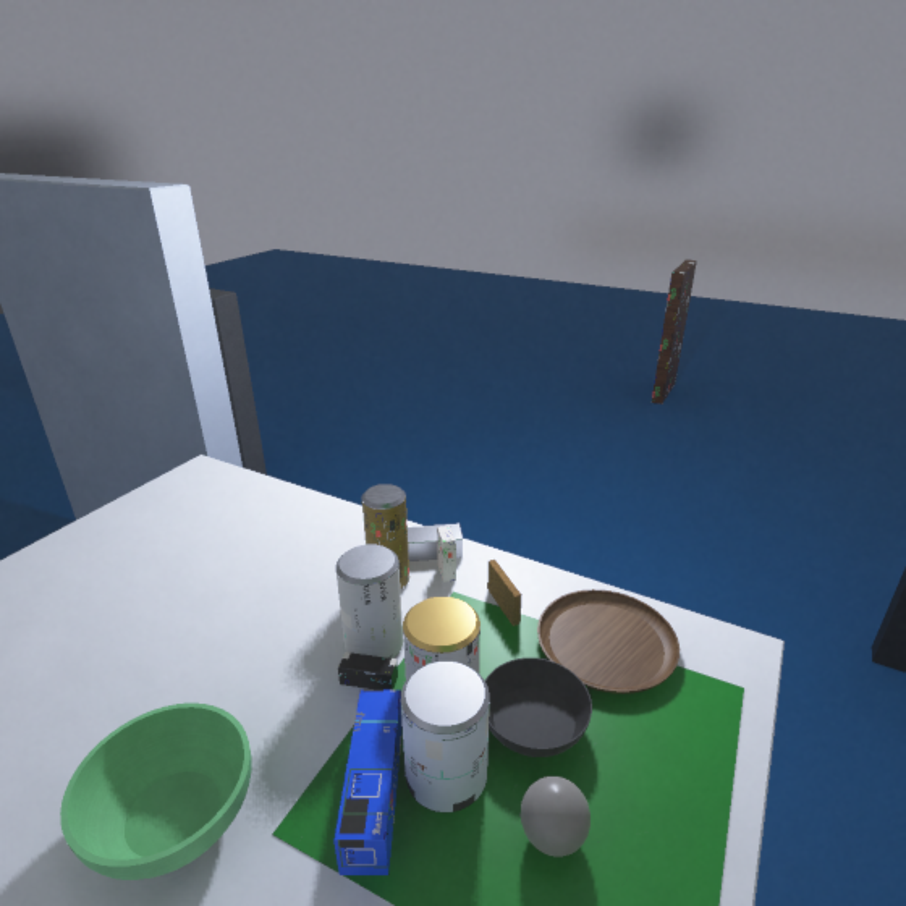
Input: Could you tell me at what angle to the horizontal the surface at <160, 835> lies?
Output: 0 degrees
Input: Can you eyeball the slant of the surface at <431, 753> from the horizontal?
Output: 90 degrees
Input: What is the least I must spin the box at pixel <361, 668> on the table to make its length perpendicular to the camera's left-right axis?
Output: 80 degrees
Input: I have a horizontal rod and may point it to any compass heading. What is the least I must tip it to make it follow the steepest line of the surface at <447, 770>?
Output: 90 degrees
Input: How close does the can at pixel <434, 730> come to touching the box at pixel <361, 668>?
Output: 7.3cm
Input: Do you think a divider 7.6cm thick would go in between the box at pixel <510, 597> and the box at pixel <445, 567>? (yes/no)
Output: no
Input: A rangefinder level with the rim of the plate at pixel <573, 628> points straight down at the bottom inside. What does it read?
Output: 1.1cm
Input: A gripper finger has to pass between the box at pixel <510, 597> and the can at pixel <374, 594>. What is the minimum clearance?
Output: 12.7cm
